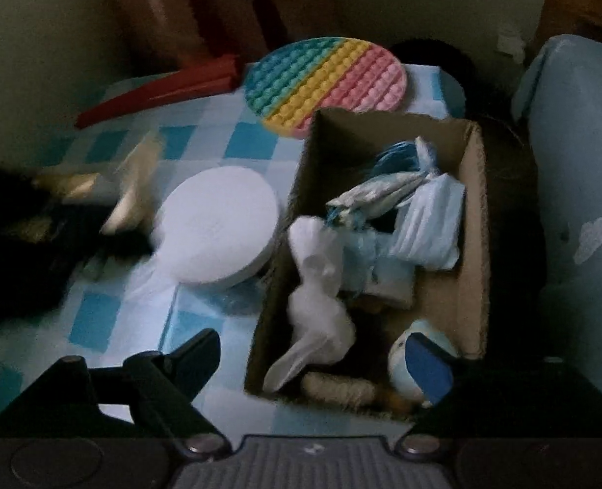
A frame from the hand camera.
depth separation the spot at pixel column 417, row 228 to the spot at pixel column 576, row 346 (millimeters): 234
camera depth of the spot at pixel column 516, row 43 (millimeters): 861
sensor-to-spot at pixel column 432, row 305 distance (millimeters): 264
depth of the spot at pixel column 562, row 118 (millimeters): 637
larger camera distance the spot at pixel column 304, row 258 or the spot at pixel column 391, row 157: spot at pixel column 391, row 157
